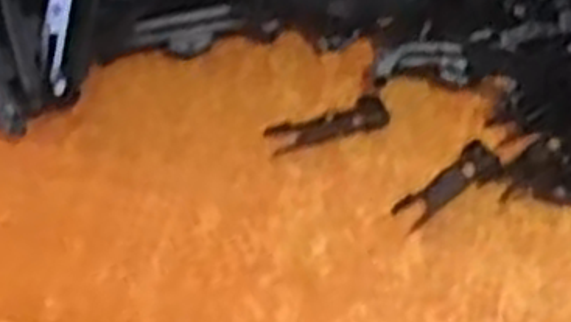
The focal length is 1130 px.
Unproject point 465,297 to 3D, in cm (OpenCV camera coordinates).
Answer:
(7.2, 5.5, 45.1)

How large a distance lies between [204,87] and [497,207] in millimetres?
141

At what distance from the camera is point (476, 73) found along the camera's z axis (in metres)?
0.508

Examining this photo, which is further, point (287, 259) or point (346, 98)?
point (346, 98)

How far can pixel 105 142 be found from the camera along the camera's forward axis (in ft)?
1.593

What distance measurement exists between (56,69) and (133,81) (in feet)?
0.129

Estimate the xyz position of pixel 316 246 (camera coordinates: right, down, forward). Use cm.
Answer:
(1.3, 3.5, 46.1)

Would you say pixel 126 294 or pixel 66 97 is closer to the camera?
pixel 126 294

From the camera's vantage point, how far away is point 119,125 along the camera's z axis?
49.2 centimetres

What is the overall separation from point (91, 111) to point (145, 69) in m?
0.034

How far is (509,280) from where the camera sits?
456mm

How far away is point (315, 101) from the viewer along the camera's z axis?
0.506 meters

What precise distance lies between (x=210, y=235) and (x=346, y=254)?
0.183 feet

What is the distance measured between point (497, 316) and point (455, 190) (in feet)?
0.198

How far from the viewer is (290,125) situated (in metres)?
0.495

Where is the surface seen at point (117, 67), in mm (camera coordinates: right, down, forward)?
(-76, -42, 512)

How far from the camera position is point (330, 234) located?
46.5 centimetres

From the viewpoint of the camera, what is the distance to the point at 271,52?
0.527 m

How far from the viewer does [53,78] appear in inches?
18.95
